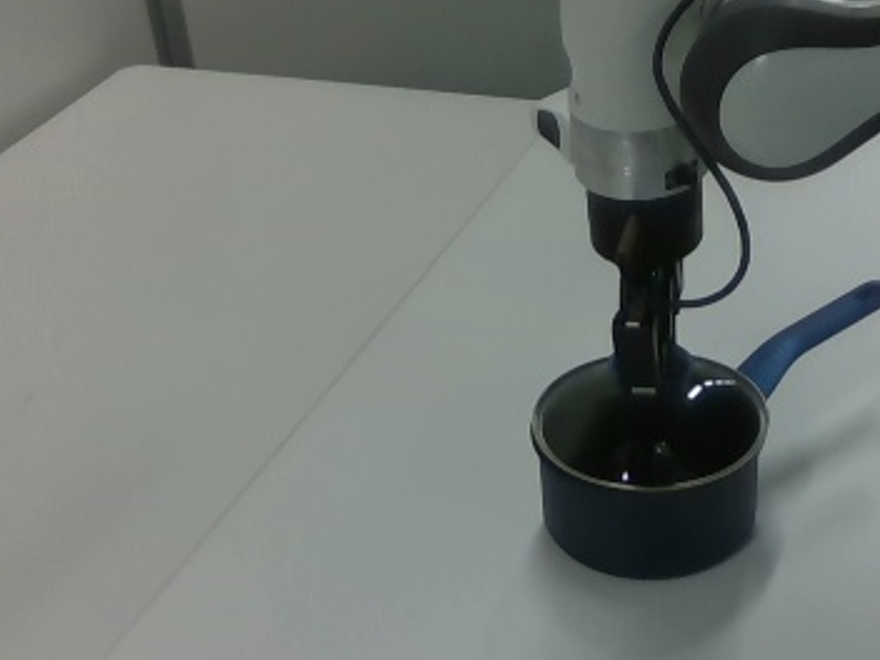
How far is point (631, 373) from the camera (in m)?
1.002
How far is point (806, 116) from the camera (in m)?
0.782
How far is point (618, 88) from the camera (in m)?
0.886
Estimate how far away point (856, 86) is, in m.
0.776
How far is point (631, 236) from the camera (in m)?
0.954
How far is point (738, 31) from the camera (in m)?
0.779
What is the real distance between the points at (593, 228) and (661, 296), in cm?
6.5
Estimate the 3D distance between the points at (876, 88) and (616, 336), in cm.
25.2
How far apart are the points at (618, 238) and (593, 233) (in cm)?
2.4
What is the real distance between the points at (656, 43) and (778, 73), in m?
0.113
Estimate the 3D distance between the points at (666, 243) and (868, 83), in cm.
20.8
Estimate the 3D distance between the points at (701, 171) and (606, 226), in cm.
6.9
